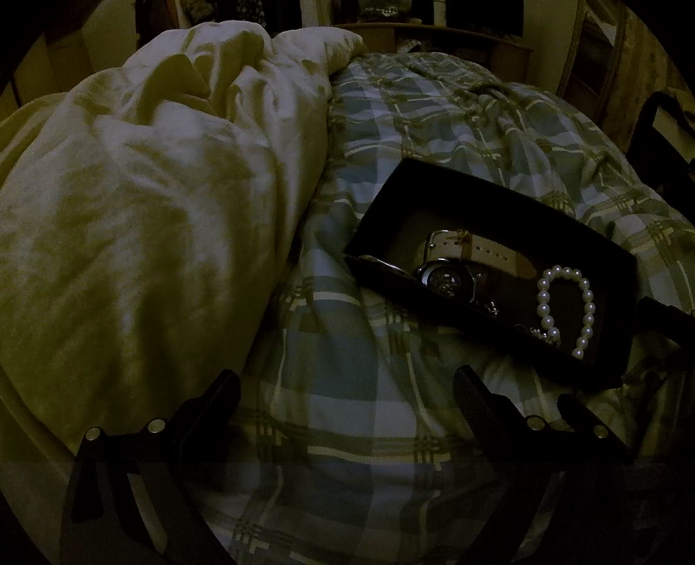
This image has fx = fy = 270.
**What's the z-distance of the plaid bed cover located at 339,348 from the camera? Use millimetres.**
154

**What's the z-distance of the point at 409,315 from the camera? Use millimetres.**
177

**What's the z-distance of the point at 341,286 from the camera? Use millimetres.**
170

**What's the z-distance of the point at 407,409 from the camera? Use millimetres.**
140

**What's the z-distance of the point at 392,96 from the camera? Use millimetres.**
340

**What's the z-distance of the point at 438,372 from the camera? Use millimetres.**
155

